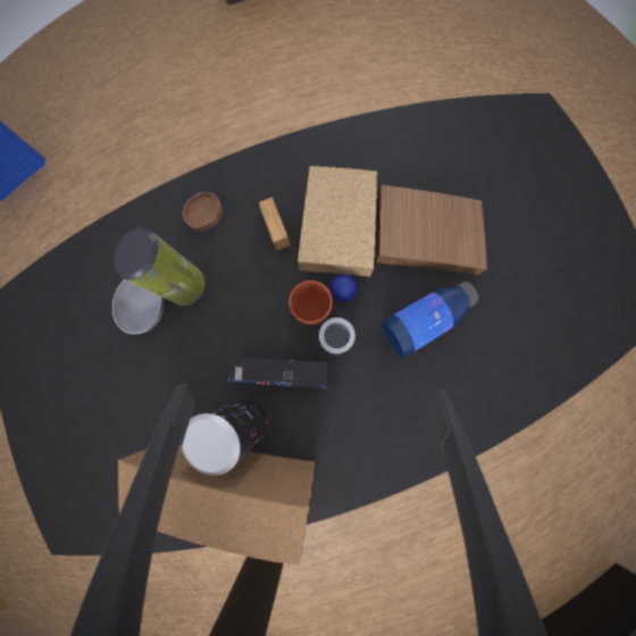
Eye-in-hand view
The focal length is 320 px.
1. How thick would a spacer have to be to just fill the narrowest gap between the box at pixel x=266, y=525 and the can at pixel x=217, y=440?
1.0 cm
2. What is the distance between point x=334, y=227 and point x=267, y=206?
9.0 cm
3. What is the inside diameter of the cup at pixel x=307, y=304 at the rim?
4.2 cm
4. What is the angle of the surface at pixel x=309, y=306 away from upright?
90 degrees
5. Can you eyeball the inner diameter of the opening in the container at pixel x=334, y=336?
2.8 cm
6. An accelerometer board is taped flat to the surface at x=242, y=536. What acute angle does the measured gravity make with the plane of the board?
90 degrees
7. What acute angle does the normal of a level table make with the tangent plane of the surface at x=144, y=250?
89 degrees
